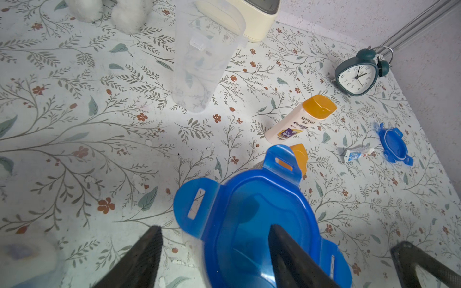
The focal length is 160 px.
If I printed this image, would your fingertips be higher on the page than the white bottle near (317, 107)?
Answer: no
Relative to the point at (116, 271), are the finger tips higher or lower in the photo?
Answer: higher
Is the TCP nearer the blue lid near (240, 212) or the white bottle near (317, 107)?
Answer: the blue lid
